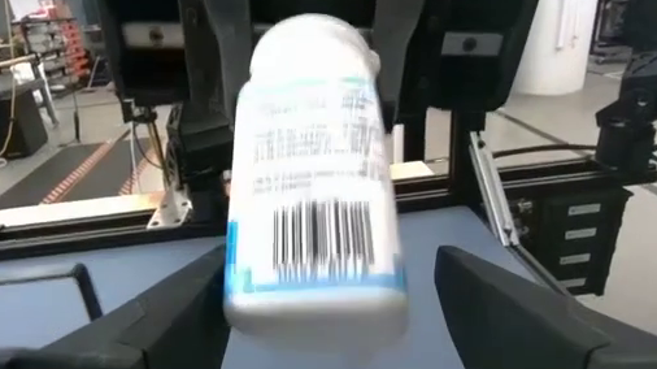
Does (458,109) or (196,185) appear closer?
(458,109)

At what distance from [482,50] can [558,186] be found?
48.6cm

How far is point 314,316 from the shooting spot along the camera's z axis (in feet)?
0.260

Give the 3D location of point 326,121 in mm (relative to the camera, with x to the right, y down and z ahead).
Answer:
(-1, -14, 97)

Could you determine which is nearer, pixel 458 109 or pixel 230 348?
pixel 458 109

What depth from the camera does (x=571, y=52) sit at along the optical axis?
11.806 ft

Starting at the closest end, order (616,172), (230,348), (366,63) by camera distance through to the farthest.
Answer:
(366,63) → (230,348) → (616,172)

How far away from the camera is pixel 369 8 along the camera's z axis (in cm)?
18.6

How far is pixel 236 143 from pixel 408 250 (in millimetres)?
430

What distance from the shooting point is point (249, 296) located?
0.263 feet

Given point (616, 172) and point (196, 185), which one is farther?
point (616, 172)

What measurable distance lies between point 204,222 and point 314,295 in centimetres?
51.2

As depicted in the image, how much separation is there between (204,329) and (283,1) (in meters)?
0.150

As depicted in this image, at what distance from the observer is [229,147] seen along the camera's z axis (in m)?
0.538

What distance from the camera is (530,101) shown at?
3814 mm

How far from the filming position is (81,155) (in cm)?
338.7

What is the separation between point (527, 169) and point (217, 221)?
457mm

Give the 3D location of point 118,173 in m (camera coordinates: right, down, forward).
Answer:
(-1.541, -0.081, 2.981)

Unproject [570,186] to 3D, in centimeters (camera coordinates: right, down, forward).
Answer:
(33.6, 0.3, 60.6)

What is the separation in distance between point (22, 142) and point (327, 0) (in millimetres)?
4149

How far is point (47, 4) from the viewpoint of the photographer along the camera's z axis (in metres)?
3.884

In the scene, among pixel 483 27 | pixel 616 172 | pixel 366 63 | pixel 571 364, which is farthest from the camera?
pixel 616 172

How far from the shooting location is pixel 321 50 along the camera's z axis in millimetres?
112
